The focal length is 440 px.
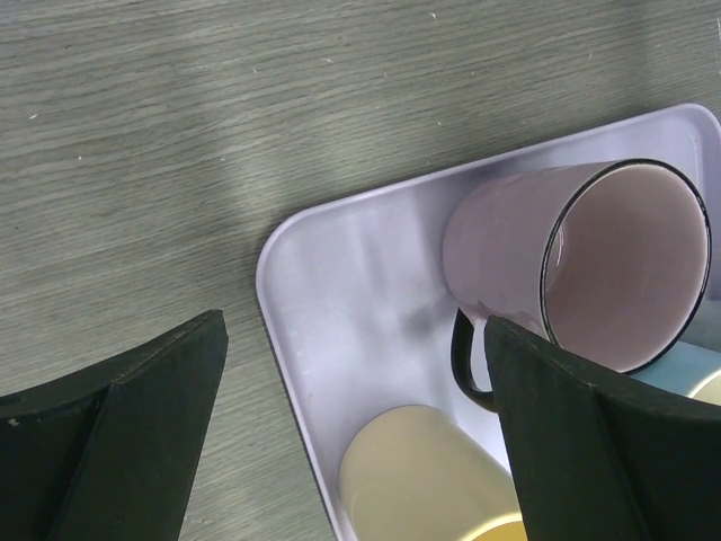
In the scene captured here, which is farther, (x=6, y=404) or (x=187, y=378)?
(x=187, y=378)

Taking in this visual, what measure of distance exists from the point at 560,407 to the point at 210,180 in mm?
172

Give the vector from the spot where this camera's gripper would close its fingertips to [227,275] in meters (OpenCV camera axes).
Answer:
(-0.062, -0.016, 0.062)

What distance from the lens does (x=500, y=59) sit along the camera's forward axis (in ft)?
0.785

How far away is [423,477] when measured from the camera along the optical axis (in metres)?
0.193

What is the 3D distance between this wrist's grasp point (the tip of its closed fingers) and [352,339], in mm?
87

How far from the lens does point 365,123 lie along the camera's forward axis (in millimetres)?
221

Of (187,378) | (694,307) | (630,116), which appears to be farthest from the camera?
(630,116)

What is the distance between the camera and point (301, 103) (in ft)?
0.688

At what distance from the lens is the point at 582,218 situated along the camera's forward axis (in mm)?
233

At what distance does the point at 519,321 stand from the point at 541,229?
39mm

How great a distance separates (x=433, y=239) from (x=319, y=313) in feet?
0.241

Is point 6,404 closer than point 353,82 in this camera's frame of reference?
Yes

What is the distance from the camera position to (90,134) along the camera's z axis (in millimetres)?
184

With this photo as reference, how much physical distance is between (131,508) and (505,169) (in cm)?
22.8

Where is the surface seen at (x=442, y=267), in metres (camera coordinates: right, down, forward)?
(0.045, -0.003, 0.245)

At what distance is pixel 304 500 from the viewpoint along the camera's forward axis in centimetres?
24.4

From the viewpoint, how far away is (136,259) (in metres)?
0.198

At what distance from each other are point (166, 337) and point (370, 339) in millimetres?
137

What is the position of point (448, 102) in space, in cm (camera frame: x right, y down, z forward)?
(4.7, -9.1, 23.3)

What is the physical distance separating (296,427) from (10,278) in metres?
0.148

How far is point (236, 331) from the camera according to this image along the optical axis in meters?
0.217

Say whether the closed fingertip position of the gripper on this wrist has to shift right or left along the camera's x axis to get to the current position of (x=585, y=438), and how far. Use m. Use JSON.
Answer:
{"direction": "right", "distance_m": 0.045}

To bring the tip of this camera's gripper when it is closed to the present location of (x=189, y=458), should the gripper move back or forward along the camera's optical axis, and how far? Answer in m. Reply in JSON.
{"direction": "back", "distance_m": 0.032}

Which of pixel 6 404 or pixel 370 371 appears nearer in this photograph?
pixel 6 404

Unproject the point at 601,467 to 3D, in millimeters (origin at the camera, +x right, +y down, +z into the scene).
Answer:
(42, 34, 77)

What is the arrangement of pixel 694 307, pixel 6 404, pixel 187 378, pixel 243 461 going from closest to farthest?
pixel 6 404 < pixel 187 378 < pixel 694 307 < pixel 243 461
